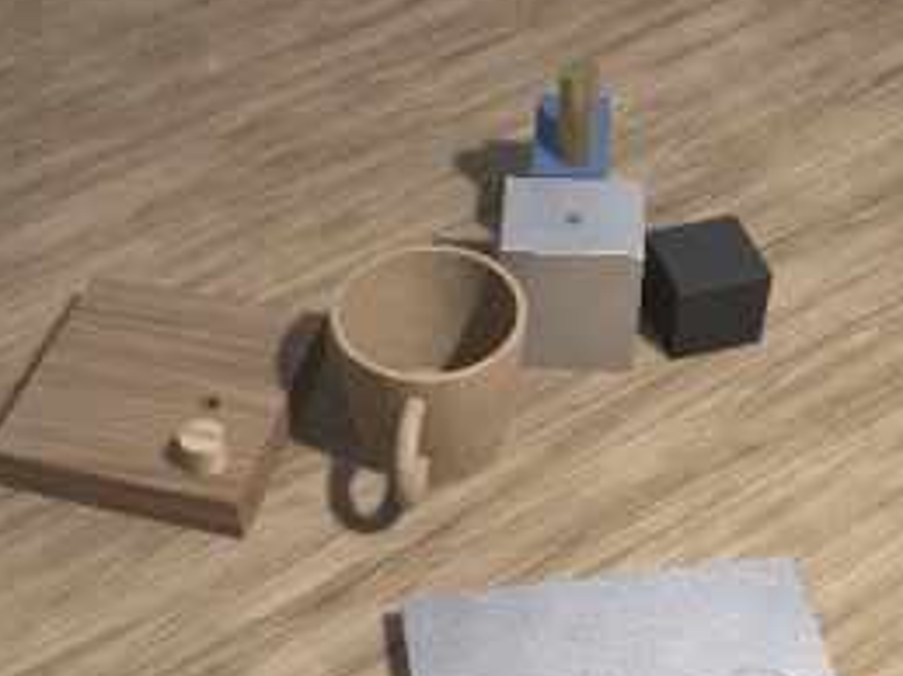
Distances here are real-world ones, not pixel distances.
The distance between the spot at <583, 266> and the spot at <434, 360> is 9.2 cm.
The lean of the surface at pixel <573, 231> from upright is 89°.
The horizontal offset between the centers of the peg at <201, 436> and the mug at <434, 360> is 11.2 cm.
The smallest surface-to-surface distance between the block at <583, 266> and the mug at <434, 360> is 0.9 cm.
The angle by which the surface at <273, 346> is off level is 0°.
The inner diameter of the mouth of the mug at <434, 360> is 8.0 cm.
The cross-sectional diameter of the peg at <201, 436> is 2.0 cm.
